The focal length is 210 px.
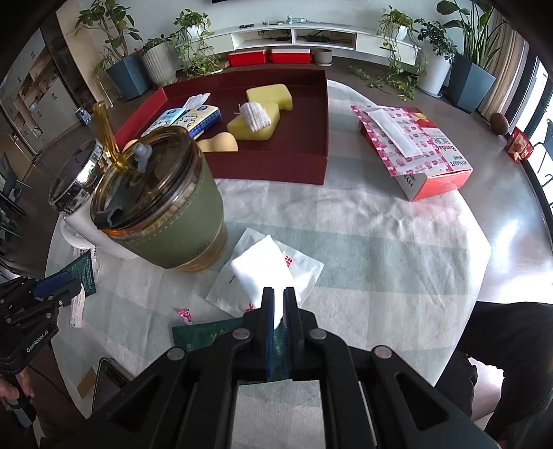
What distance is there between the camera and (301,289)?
0.171 meters

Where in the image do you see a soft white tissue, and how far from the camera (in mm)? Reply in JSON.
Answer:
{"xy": [259, 272], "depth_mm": 137}

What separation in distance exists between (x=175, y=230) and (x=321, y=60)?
1.960 meters

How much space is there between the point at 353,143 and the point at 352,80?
150.1 centimetres

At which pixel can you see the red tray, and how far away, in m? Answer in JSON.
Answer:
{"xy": [270, 169], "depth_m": 0.209}

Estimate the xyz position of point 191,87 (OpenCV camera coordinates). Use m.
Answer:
(-0.182, -0.323, 0.336)

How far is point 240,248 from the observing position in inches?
7.37

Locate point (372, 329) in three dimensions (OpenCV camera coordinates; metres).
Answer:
(0.080, 0.076, 0.156)

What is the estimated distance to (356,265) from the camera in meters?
0.181

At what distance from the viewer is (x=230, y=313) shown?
169mm

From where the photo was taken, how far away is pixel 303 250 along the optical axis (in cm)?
19.1

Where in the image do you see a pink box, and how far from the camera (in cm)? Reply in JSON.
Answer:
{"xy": [429, 163], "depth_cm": 16.6}

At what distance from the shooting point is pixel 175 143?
11.6 centimetres

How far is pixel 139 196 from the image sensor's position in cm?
9.8

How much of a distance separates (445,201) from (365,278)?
15.7cm

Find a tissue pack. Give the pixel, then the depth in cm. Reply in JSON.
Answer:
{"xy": [186, 119], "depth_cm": 26.2}

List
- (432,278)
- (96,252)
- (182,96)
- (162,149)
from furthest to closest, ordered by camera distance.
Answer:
1. (182,96)
2. (96,252)
3. (432,278)
4. (162,149)

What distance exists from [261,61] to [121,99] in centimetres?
182.5

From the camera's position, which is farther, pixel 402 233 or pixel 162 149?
pixel 402 233

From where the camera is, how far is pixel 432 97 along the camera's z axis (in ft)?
3.693

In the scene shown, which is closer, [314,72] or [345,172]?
[345,172]
